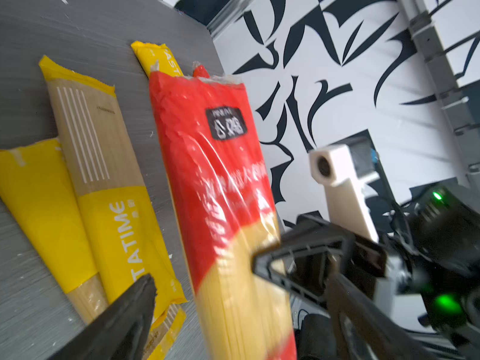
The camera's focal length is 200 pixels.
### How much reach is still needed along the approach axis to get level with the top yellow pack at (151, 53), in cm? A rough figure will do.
36 cm

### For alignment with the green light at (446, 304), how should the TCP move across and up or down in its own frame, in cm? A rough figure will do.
Right: 20 cm; down: 10 cm

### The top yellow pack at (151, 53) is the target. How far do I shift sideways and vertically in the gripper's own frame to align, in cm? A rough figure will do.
Left: 16 cm; up: 10 cm

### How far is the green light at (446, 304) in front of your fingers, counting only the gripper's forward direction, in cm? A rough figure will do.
5 cm

